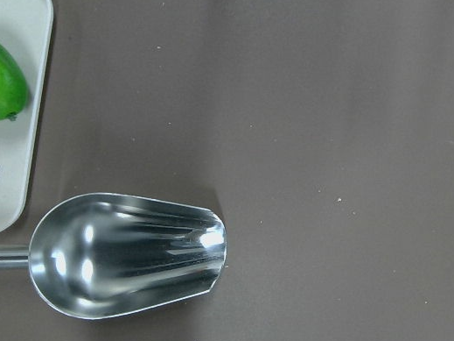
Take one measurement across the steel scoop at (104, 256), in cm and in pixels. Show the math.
Actual size ≈ 9.8 cm
Edge pixels: (104, 193), (104, 317)
Size in the image = 317 − 193 = 124 px
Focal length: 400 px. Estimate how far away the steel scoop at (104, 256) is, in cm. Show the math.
Distance = focal length × actual size ÷ size in the image = 400 × 9.8 ÷ 124 = 31.6 cm
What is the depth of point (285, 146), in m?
0.351
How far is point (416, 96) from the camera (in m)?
0.352
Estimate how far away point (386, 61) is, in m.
0.350
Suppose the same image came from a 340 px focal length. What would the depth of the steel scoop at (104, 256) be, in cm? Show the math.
Distance = focal length × actual size ÷ size in the image = 340 × 9.8 ÷ 124 = 26.9 cm
